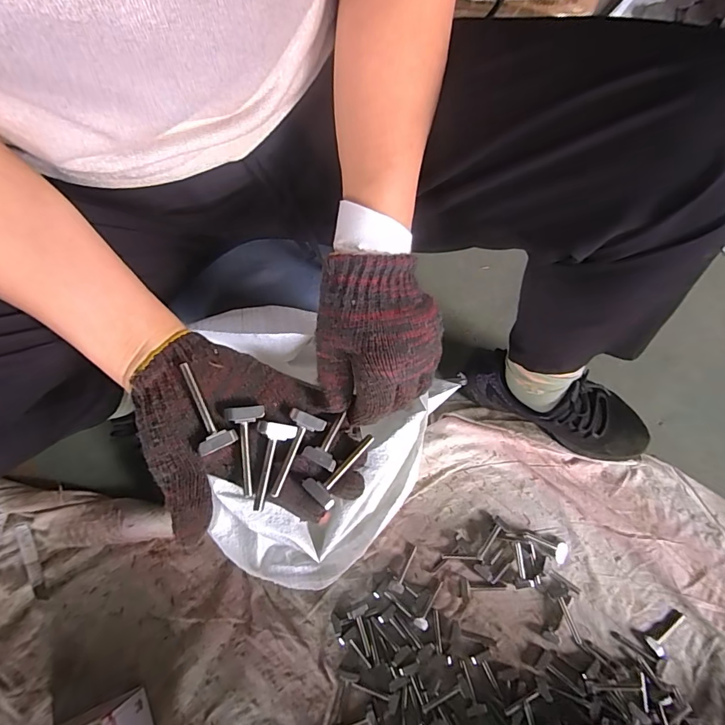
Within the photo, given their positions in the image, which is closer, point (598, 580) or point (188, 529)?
point (188, 529)

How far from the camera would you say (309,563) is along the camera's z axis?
1.272 feet

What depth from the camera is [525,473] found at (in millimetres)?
590

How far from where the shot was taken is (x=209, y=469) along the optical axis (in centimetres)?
29.8

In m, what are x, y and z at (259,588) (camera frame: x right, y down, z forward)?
(-0.135, 0.295, 0.573)

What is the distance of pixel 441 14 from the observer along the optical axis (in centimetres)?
27.7

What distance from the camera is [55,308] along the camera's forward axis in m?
0.270

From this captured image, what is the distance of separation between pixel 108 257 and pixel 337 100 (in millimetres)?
188

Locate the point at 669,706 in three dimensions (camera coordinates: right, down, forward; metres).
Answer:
(0.367, 0.413, 0.526)

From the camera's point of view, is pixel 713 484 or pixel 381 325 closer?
pixel 381 325

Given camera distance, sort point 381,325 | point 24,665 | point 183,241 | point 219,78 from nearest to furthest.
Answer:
point 219,78, point 381,325, point 183,241, point 24,665

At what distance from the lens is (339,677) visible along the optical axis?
0.551 meters

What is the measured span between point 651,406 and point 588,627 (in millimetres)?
302

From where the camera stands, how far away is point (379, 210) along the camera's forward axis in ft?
0.920

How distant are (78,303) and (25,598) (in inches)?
20.86

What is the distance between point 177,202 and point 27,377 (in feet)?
0.526

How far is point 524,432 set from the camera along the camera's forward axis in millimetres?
586

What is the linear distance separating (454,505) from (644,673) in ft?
0.975

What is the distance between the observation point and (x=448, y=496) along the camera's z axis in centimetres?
59.0

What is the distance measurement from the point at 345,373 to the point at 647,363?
20.01 inches

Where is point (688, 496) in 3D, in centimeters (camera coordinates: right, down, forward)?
(43.3, 17.8, 58.3)

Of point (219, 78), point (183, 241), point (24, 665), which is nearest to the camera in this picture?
point (219, 78)

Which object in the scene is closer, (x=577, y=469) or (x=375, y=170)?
(x=375, y=170)
